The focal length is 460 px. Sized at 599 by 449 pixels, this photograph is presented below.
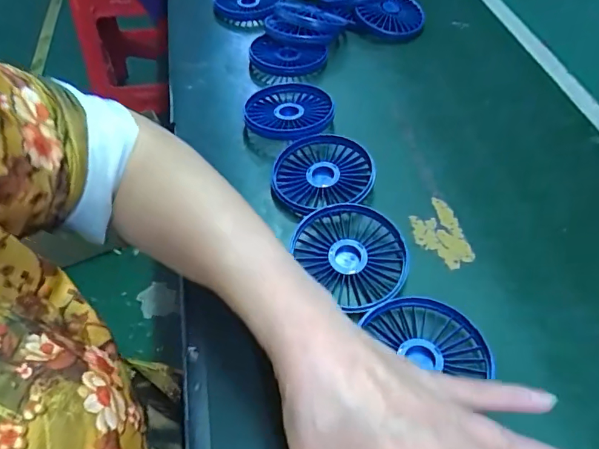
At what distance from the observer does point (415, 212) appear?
38.7 centimetres

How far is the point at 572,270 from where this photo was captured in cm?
36.2

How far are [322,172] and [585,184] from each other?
24.6 centimetres

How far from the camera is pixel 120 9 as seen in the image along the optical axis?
1127 millimetres

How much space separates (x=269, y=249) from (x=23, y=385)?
0.133 meters

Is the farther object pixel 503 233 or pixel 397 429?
pixel 503 233

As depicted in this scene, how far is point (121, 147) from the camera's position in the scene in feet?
0.932

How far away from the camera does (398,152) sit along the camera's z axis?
17.47 inches

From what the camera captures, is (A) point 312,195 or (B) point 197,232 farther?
(A) point 312,195

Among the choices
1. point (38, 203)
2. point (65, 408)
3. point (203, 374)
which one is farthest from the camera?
point (203, 374)

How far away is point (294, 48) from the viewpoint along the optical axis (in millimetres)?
520

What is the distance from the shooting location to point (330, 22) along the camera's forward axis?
517 mm

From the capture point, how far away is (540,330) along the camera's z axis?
0.321 m

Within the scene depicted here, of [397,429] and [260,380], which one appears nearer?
[397,429]

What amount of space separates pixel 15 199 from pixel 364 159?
0.273 metres

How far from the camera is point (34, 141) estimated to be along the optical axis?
0.765ft

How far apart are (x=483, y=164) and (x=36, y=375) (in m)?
0.396

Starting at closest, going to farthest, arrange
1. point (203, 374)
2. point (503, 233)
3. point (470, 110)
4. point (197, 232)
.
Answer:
point (197, 232), point (203, 374), point (503, 233), point (470, 110)

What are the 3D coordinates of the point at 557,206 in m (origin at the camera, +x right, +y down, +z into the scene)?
(0.235, -0.016, 0.413)

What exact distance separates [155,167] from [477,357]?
0.786ft

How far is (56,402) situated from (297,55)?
1.414 feet

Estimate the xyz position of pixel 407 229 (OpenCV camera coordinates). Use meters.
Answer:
(0.090, 0.004, 0.379)

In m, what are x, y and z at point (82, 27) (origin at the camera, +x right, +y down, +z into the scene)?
(-0.541, -0.493, 1.150)
